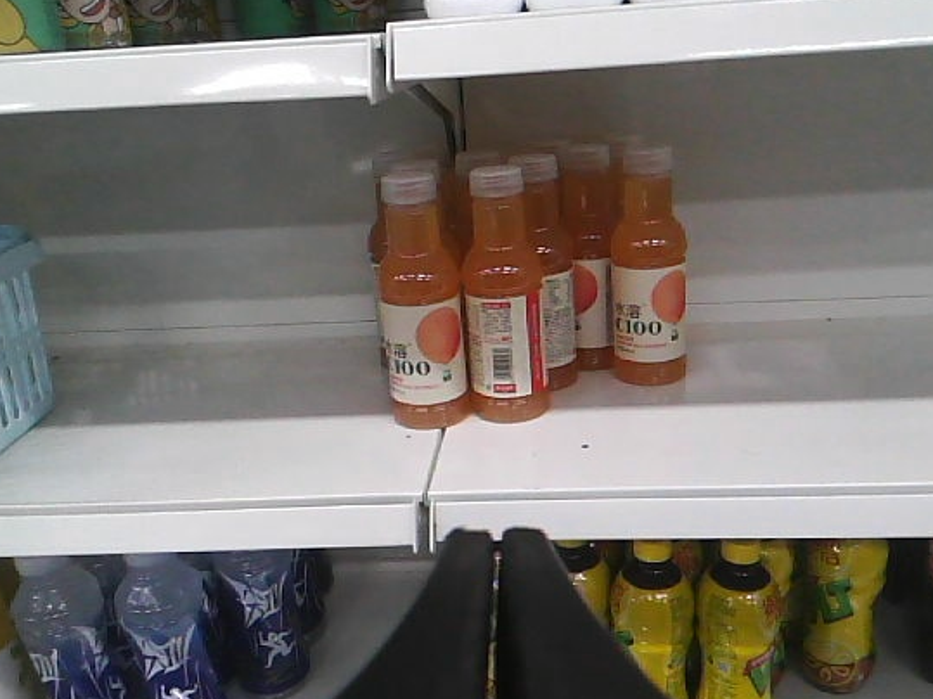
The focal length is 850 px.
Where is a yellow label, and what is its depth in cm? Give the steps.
Pixel: (738, 622)
Edge pixels: (703, 650), (772, 650)
Size in the image = 772 - 703 = 69 px
Actual size ≈ 5.4 cm
Distance = focal length × actual size / size in the image = 850 × 5.4 / 69 = 66.5 cm
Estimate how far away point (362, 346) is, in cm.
86.4
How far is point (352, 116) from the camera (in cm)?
82.8
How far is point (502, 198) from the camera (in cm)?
62.7
